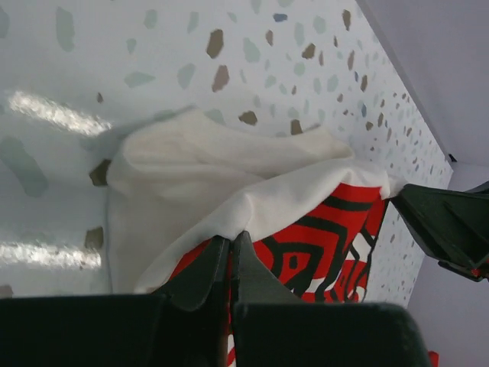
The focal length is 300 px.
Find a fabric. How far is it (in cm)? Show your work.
Pixel: (191, 180)
Opposite edges: (108, 200), (372, 208)
Size in the image = √((372 - 108)² + (208 - 200)²) = 264 px
Physical size ≈ 18.6 cm
Distance = focal length · physical size / size in the image = 300 · 18.6 / 264 = 21.1 cm
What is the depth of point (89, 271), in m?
0.179
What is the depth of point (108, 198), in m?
0.177
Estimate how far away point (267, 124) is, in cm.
25.4
